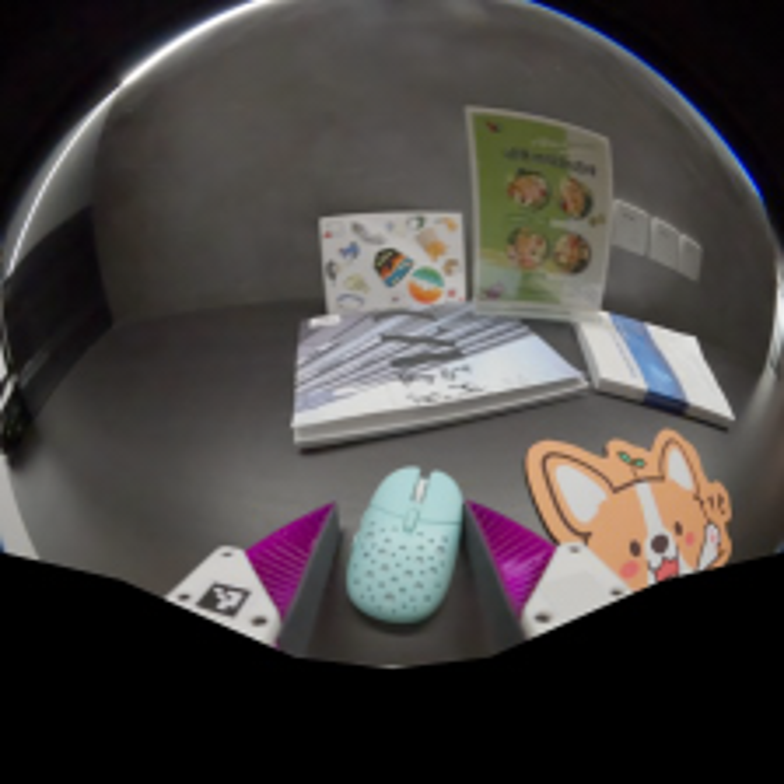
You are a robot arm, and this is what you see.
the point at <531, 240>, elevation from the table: 12.9 cm
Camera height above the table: 19.2 cm
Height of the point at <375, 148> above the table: 25.7 cm
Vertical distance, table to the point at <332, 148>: 26.5 cm
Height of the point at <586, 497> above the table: 0.0 cm
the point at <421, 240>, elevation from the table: 10.7 cm
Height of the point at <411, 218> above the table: 13.9 cm
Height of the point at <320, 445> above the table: 0.0 cm
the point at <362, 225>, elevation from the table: 13.4 cm
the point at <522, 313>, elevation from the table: 1.8 cm
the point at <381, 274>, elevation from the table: 6.1 cm
